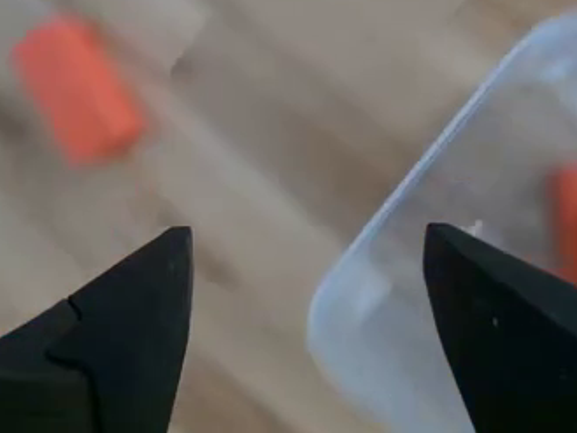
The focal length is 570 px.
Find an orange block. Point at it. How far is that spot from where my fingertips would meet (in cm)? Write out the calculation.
Where the fingertips would meet: at (317, 247), depth: about 10.9 cm
Orange block: at (65, 67), depth: about 25.2 cm
Ahead = object depth - fingertip depth = 25.2 - 10.9 = 14.3 cm
Right of the fingertips: about -9.8 cm
Down from the fingertips: about -5.5 cm
Straight-line distance = sqrt(ahead^2 + right^2 + down^2) = sqrt(14.3^2 + (-9.8)^2 + (-5.5)^2) = 18.2 cm
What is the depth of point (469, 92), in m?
0.25
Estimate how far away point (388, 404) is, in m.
0.27
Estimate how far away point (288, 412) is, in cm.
27.6
